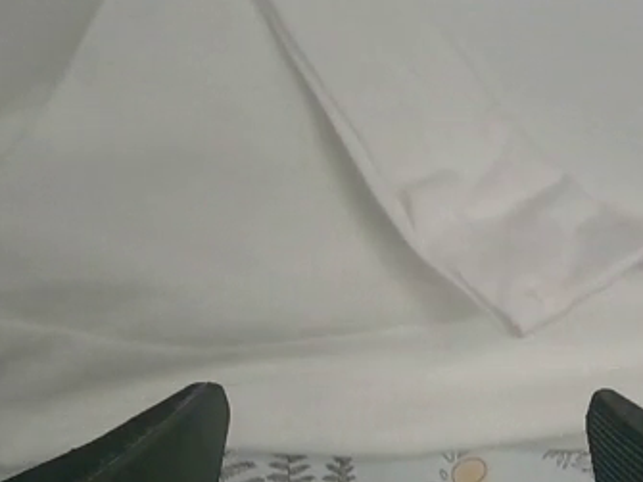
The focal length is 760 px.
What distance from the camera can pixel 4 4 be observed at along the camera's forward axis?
0.696ft

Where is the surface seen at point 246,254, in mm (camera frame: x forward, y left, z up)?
(231, 22, -4)

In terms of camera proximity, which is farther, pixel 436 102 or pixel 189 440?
pixel 436 102

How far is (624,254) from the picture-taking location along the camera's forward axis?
25.5 centimetres

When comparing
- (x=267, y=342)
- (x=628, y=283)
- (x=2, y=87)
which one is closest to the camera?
(x=2, y=87)

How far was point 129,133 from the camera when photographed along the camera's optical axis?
22.1cm

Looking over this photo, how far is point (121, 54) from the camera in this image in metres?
0.219

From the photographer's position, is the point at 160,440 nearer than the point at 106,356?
Yes

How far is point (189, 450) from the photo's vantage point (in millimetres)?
127

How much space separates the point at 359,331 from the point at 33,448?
102 millimetres

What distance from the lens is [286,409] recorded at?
0.780 ft

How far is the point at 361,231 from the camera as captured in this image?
0.237 meters

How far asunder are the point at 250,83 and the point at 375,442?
0.391 ft

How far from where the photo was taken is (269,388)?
236mm

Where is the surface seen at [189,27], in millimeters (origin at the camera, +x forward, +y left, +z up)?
(221, 36, 59)

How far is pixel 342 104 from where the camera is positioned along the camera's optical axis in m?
0.231

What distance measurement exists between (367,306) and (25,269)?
0.099 m

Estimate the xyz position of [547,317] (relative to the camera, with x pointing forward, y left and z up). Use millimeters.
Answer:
(252, -78, -26)

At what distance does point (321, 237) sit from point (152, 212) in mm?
50

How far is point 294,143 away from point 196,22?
0.042 metres

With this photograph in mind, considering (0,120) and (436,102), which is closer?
(0,120)

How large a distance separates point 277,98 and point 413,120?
0.042 meters

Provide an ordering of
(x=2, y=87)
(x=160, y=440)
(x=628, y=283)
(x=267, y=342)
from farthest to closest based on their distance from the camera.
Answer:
(x=628, y=283) > (x=267, y=342) > (x=2, y=87) > (x=160, y=440)
